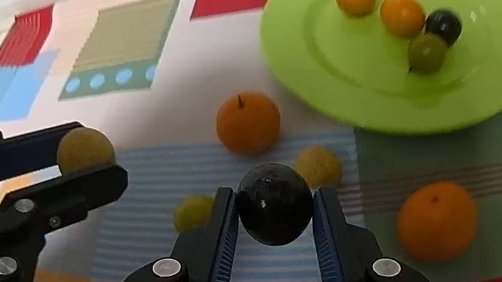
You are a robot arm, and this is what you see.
1. If the dark purple round fruit at (x=274, y=199) and the small yellow-green fruit at (x=84, y=147) were packed into a tray keeping their left-to-right order from the photo, which end would the dark purple round fruit at (x=274, y=199) go in, right or left?
right
2. Seen from the reverse side of a transparent slide of this photo, which side of the dark purple round fruit at (x=274, y=199) is the black round fruit at (x=444, y=23) on: right or left?
left
3. If the camera faces along -z, as in OpenGL, which would have the smaller z coordinate, the small yellow-green fruit at (x=84, y=147) or the black round fruit at (x=444, y=23)?
the black round fruit
4. Flicking between left and right images of a stereo camera here, which would appear to jump less: the black round fruit at (x=444, y=23) or the dark purple round fruit at (x=274, y=199)?
the black round fruit
